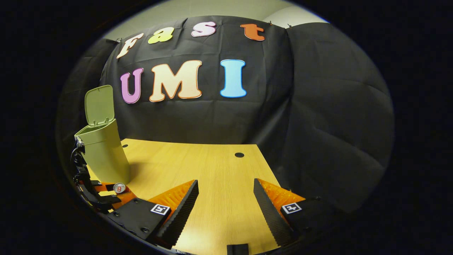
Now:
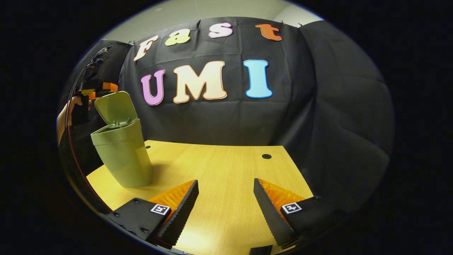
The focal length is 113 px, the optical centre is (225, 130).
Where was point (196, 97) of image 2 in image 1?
[171, 96]
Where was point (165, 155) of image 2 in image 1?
[142, 154]
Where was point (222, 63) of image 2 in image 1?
[199, 62]
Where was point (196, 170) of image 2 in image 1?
[171, 168]
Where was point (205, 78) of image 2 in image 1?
[181, 77]
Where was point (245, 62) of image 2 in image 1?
[222, 62]
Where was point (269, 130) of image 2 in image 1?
[243, 129]
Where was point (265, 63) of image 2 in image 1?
[242, 63]
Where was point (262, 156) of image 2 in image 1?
[235, 154]
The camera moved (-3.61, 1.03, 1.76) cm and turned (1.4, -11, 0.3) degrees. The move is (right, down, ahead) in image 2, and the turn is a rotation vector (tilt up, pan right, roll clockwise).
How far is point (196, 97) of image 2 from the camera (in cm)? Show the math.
In image 1: (171, 96)
Lens distortion: too large to triangulate
Estimated depth: about 75.3 cm
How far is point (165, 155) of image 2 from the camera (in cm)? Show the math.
In image 1: (142, 154)
Lens distortion: too large to triangulate
Estimated depth: about 68.0 cm
